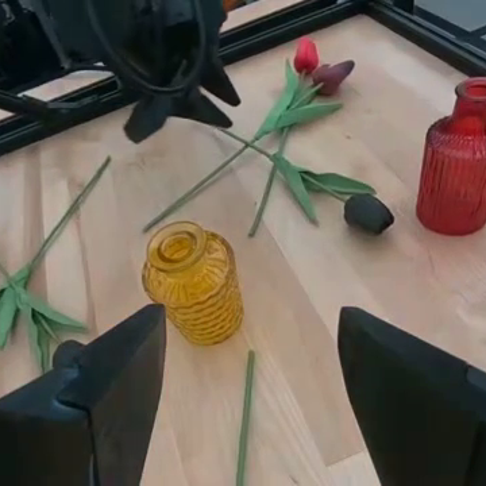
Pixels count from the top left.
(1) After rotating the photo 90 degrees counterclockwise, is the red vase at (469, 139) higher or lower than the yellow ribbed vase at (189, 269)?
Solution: Higher
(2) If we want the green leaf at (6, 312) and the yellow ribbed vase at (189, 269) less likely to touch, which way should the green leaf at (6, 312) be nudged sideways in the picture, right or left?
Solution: Left
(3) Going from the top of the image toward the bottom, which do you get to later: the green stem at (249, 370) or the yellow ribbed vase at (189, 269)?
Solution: The green stem
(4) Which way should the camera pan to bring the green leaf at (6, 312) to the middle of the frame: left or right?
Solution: Left
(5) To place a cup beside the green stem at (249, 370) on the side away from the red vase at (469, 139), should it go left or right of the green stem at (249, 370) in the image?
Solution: Left
